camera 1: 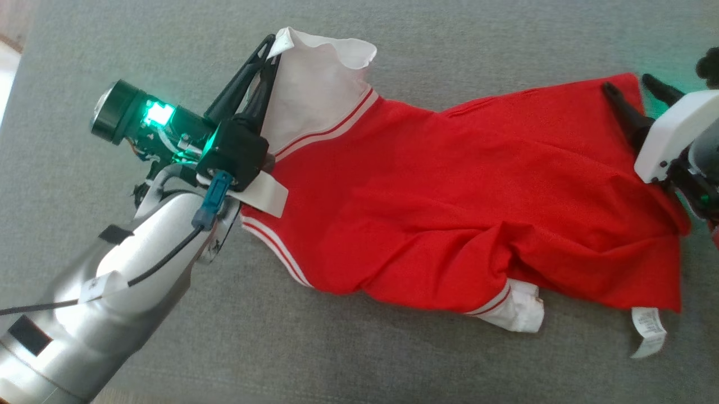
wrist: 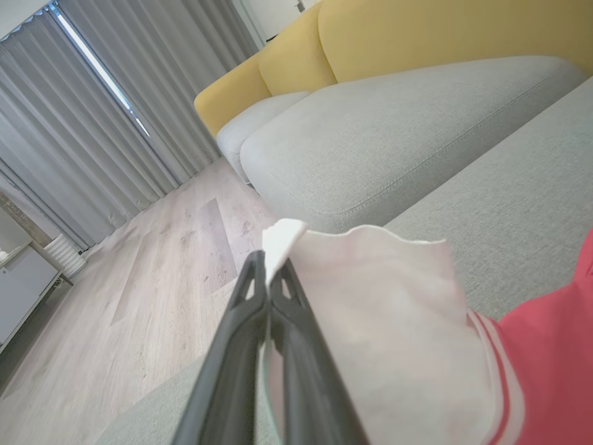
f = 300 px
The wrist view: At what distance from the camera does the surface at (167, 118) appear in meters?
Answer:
3.11
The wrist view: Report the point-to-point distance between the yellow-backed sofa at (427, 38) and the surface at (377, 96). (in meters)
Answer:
0.26
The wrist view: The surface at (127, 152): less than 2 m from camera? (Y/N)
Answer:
N.
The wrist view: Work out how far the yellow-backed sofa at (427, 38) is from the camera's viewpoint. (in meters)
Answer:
0.86
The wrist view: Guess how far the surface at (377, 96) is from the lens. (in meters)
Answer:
0.78
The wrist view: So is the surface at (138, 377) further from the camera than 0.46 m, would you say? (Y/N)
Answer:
Y.
